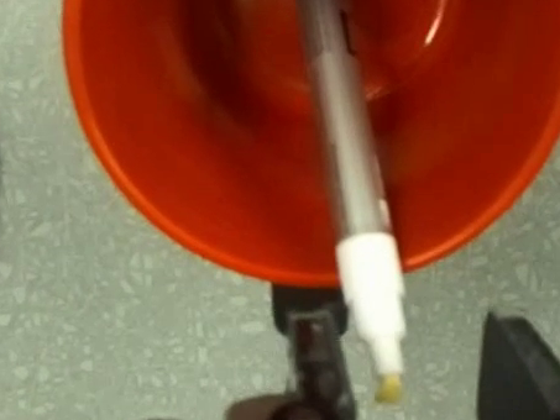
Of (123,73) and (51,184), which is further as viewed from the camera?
(51,184)

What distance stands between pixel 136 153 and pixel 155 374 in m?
0.132

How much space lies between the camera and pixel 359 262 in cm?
16.2

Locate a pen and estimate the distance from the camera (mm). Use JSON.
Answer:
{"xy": [341, 114], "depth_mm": 175}

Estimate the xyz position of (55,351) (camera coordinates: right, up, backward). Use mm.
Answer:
(-73, -46, -290)

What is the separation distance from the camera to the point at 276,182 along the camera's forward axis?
206 mm

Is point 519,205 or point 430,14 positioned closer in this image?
point 430,14

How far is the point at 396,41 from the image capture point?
0.761ft

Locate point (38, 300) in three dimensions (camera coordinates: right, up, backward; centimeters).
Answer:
(-7.6, -2.9, -28.3)

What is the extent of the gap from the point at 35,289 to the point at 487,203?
6.50 inches

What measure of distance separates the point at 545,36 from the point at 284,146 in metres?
0.076

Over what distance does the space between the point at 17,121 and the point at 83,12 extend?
109 millimetres

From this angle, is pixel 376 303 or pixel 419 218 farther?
pixel 419 218

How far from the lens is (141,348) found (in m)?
0.286

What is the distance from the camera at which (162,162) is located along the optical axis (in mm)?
182

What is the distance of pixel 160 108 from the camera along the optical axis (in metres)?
0.193

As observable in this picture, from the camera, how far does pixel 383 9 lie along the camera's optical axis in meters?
0.230

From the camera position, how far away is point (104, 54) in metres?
0.170
